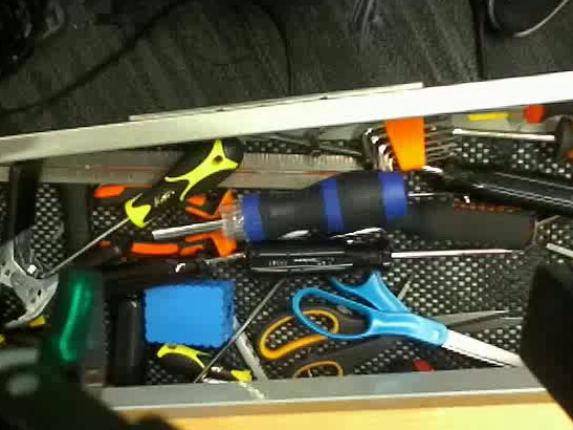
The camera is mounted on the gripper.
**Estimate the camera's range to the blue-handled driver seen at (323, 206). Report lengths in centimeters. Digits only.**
53

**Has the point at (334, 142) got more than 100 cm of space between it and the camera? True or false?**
False.

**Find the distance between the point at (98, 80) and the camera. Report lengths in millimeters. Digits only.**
1359

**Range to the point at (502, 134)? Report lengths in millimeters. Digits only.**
560

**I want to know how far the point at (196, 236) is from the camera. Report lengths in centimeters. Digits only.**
57

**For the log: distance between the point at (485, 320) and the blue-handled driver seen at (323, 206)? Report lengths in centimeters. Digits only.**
16

